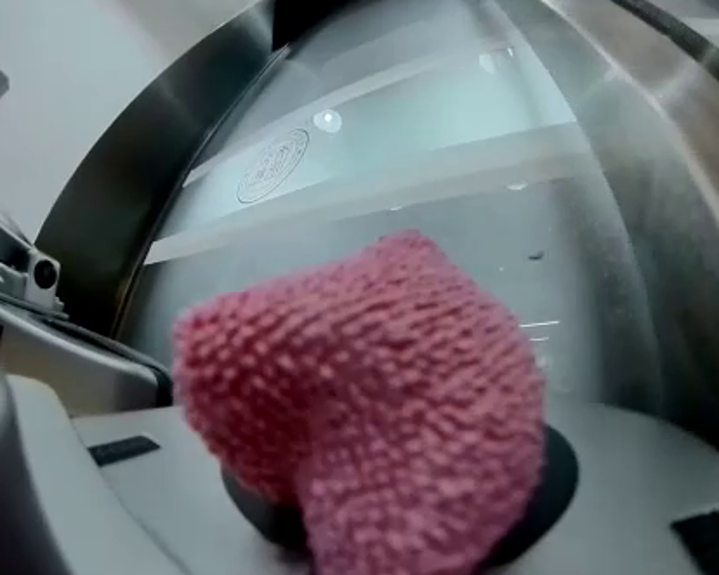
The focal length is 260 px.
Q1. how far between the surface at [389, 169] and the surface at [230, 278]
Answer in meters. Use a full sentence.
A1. The distance from the surface at [389, 169] to the surface at [230, 278] is 0.197 m.

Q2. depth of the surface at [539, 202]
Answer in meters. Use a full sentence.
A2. From the viewpoint of this photo, the surface at [539, 202] is 0.122 m away.

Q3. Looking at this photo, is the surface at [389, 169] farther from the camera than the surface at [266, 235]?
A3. no

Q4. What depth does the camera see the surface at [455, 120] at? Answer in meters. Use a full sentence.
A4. Looking through the camera, the surface at [455, 120] is about 0.178 m away.

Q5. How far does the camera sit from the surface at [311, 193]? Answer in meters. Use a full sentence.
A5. The camera is separated from the surface at [311, 193] by 0.245 m.

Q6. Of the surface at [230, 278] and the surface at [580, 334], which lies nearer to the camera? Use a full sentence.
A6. Comparing how far the surface at [230, 278] and the surface at [580, 334] are from the camera, the nearer is the surface at [580, 334].

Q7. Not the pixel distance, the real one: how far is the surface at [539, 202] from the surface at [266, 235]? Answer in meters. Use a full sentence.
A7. Measured point to point, the surface at [539, 202] and the surface at [266, 235] are 0.242 m apart.

